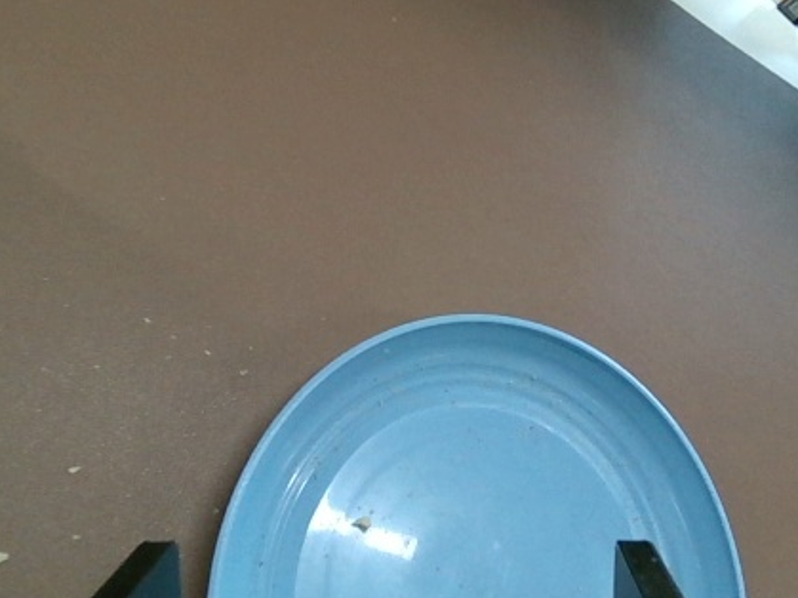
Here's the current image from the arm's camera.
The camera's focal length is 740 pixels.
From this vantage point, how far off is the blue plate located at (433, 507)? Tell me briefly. I'd estimate 10.5 inches.
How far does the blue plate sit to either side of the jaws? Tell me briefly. Approximately 0.2 inches right.
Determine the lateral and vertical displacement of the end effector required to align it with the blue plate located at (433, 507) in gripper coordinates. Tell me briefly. It's 0.2 inches right and 1.2 inches down.
